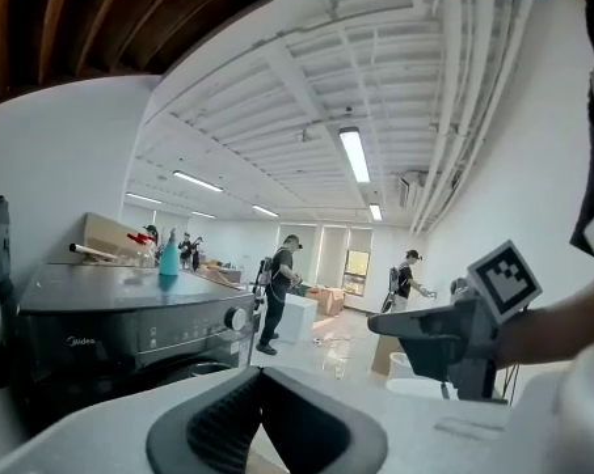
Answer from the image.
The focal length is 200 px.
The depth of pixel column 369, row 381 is 194.6cm.
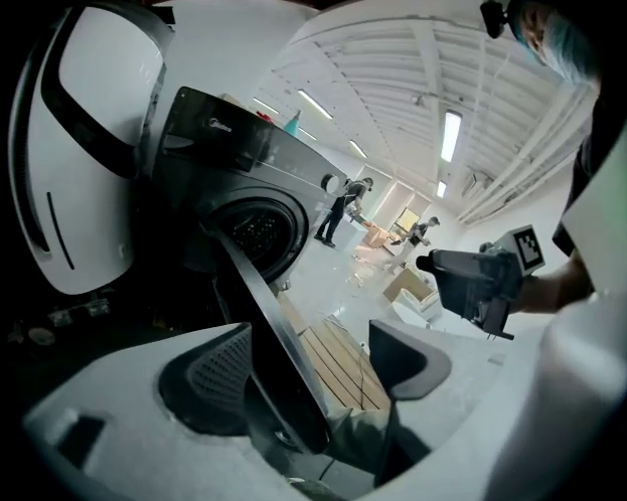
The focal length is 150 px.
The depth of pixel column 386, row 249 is 562.7cm.
